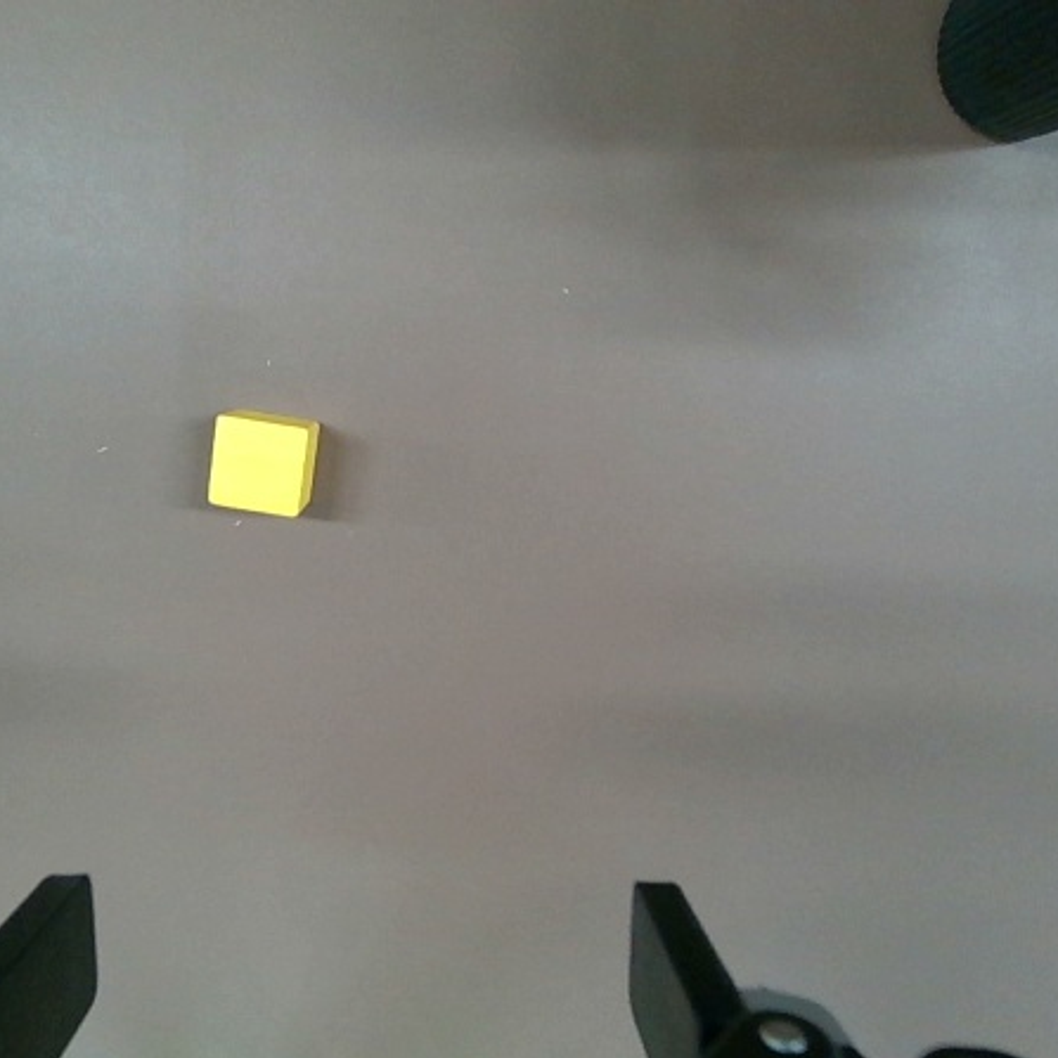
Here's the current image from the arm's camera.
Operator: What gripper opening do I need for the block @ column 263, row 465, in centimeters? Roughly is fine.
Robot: 6 cm or so.
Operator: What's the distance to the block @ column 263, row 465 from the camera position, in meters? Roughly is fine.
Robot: I'd say 0.49 m.
